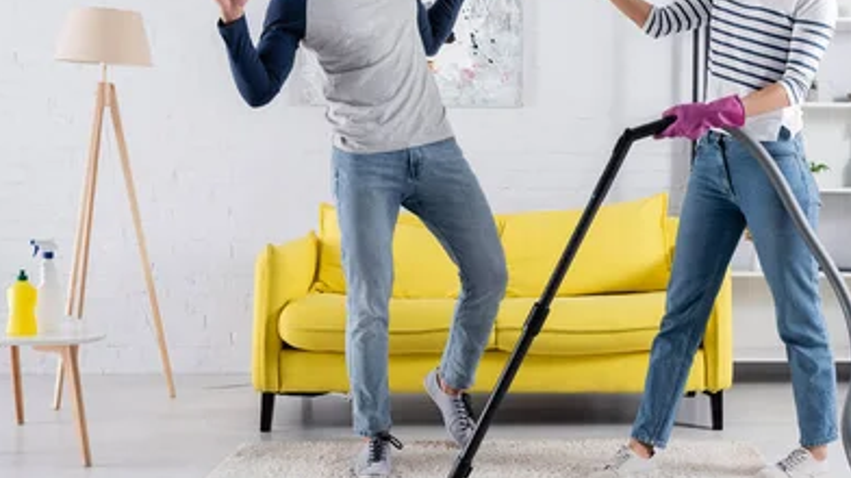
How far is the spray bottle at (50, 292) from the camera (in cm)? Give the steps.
Edge pixels: (45, 239), (52, 333)
Physical size ~ 25.9 cm
Size in pixels = sqrt((52 - 45)**2 + (333 - 239)**2) = 94 px
Focal length ~ 1210 px
Depth = focal length * physical size / size in pixels = 1210 * 25.9 / 94 = 333.4 cm
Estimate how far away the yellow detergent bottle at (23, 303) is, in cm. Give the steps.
Edge pixels: (22, 269), (21, 337)
Physical size ~ 18.1 cm
Size in pixels = sqrt((22 - 21)**2 + (337 - 269)**2) = 68 px
Depth = focal length * physical size / size in pixels = 1210 * 18.1 / 68 = 322.1 cm
